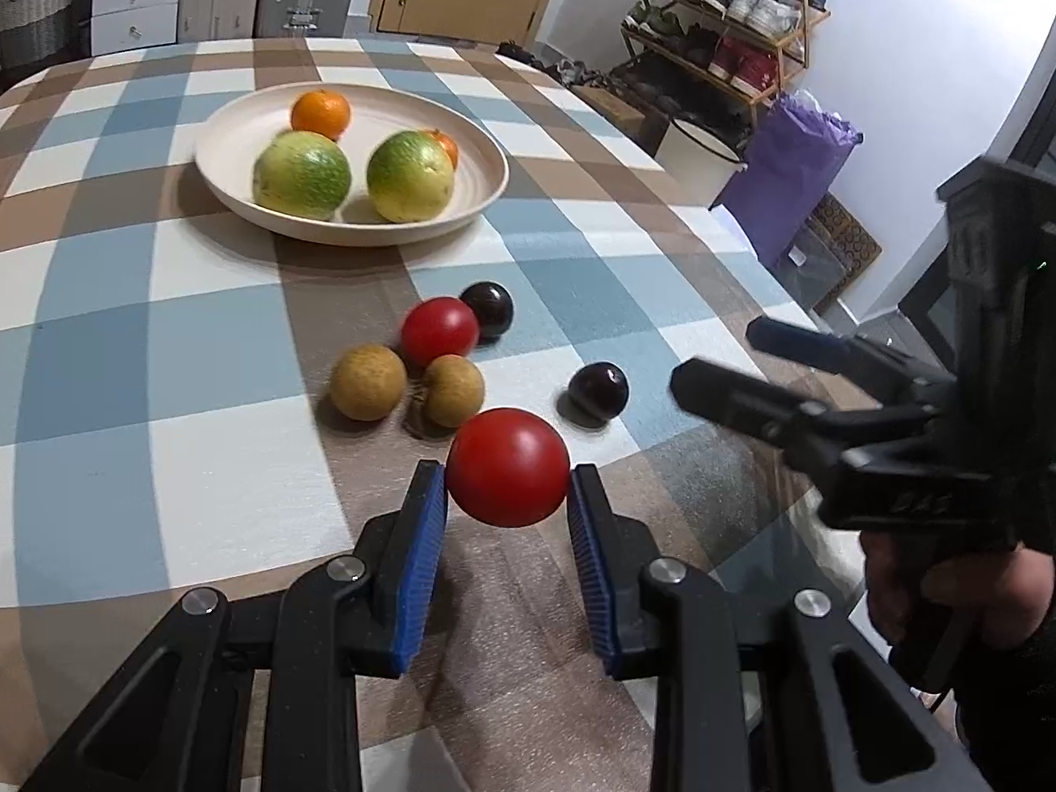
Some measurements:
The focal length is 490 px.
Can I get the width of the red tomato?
Approximately 3.1 centimeters.
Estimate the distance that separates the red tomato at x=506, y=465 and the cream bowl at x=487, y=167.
Around 24.8 centimeters.
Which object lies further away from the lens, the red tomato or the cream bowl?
The cream bowl is more distant.
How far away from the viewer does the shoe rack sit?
It's 123.1 centimeters away.
